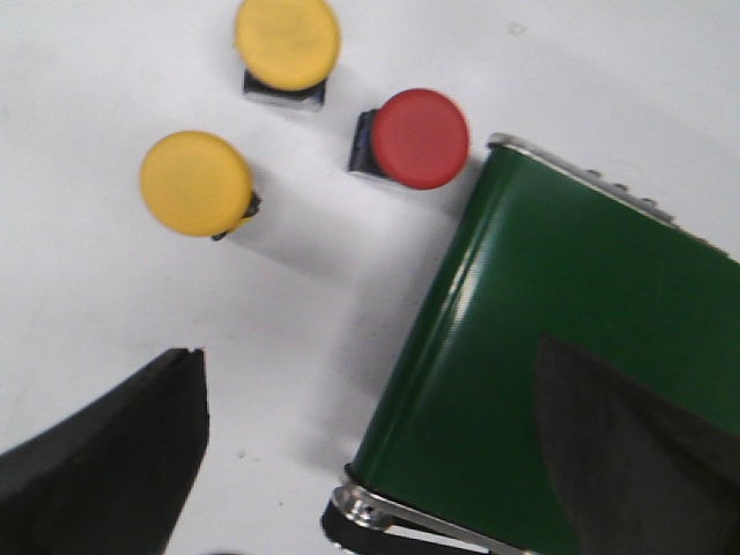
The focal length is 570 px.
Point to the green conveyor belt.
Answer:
[556,331]

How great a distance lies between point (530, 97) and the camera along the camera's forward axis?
297 mm

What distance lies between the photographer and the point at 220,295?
280 mm

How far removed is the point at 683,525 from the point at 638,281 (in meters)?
0.189

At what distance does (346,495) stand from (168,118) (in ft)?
0.615

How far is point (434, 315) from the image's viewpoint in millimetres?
230

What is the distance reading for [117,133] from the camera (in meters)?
0.267

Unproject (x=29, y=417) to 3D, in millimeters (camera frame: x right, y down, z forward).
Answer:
(-161, 78, 269)

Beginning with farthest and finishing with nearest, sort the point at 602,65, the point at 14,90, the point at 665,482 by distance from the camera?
the point at 602,65 → the point at 14,90 → the point at 665,482

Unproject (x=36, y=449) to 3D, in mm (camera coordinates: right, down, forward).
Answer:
(-43, 25, 73)

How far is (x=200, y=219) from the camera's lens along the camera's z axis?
203 mm

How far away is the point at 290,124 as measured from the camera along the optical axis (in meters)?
0.279

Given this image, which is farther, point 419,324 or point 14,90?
point 14,90

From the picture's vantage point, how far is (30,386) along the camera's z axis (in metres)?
0.269

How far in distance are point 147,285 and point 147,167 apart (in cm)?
9.2

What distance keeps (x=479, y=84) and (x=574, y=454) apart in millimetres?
228

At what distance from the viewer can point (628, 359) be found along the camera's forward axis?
24.4 centimetres

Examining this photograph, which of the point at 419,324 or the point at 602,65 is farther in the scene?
the point at 602,65
